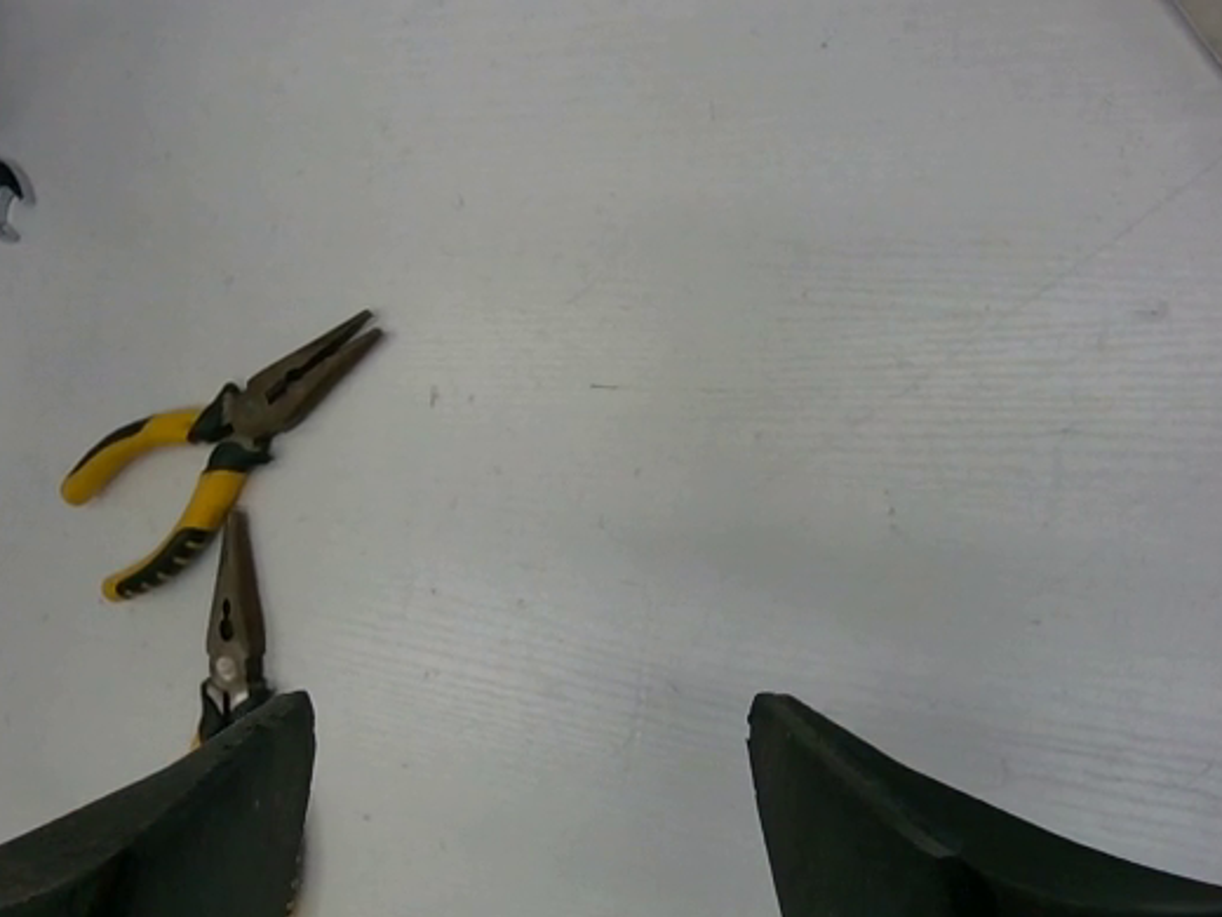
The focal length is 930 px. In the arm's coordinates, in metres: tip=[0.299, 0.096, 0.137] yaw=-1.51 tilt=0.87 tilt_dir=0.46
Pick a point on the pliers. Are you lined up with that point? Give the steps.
Pliers: pixel (250, 417)
Where the gripper would land if lowered straight down: (736, 619)
Error right in the image ~ -0.178 m
Error up in the image ~ 0.070 m
Image right, in the arm's axes = (cos(yaw), sin(yaw)) = (cos(-1.51), sin(-1.51)) = (0.061, -0.998)
Image up, in the arm's axes = (-sin(yaw), cos(yaw)) = (0.998, 0.061)
Move = error right * image right + error up * image up = -0.178 * (0.061, -0.998) + 0.070 * (0.998, 0.061) = (0.059, 0.182) m
New position = tip + move = (0.299, 0.096) + (0.059, 0.182) = (0.358, 0.278) m
Length of the move = sqrt(0.059**2 + 0.182**2) = 0.191 m
Lined up (within 0.02 m)? 0.191 >= 0.02, so no
